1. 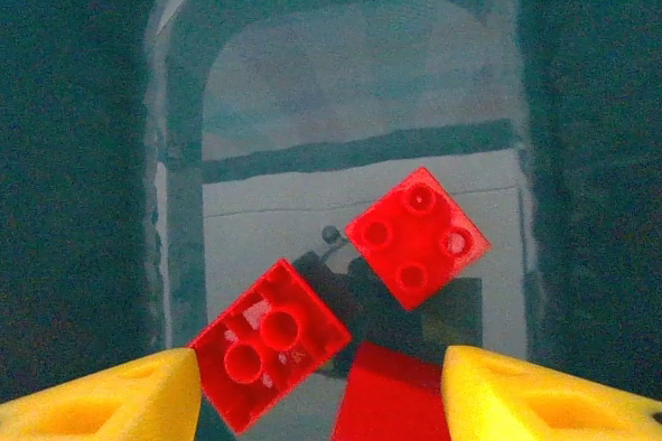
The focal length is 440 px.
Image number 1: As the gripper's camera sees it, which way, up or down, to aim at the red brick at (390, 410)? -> down
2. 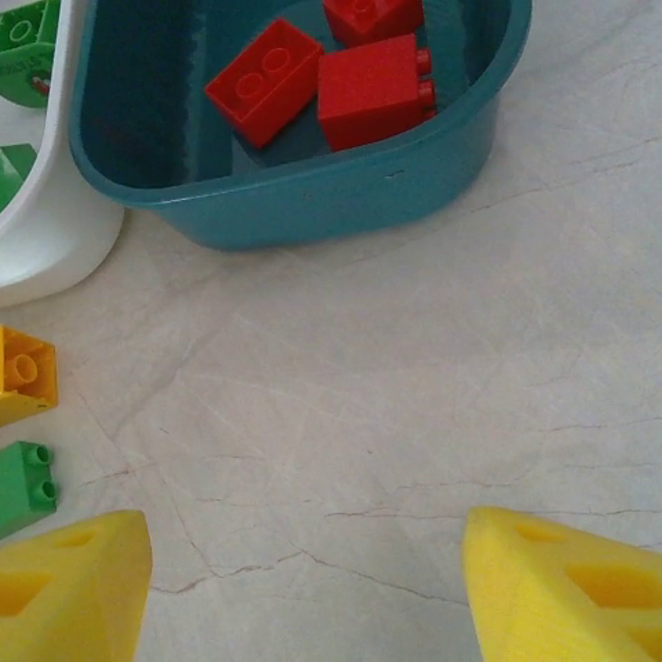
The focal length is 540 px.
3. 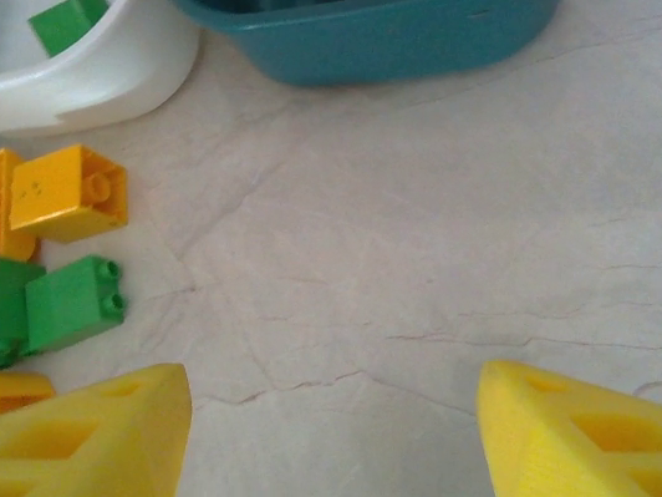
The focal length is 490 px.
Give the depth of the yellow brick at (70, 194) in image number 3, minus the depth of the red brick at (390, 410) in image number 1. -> 9.5cm
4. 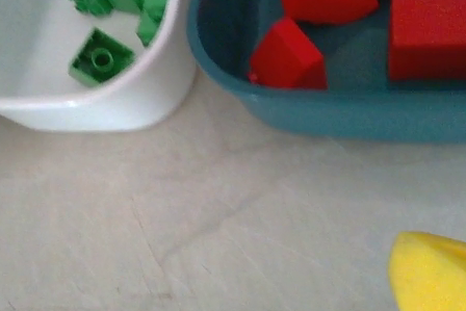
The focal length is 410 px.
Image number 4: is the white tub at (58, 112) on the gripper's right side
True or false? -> false
